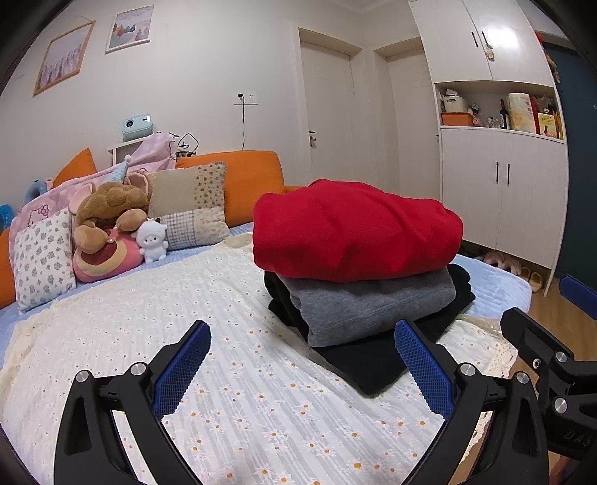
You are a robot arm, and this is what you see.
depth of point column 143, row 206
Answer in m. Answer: It's about 0.772m away.
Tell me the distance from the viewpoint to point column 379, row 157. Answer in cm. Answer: Looks like 203.1cm.
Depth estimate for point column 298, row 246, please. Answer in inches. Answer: Point column 298, row 246 sits about 9.4in away.
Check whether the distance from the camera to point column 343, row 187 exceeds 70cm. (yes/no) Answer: no
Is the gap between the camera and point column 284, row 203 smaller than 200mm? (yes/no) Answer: no
